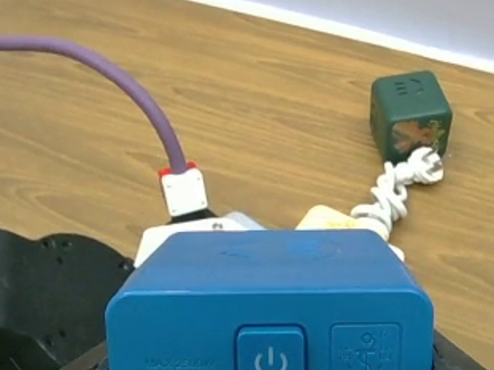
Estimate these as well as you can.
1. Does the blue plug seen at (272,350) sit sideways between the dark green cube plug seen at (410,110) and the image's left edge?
yes
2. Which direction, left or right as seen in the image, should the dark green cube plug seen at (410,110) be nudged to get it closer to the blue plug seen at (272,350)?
left
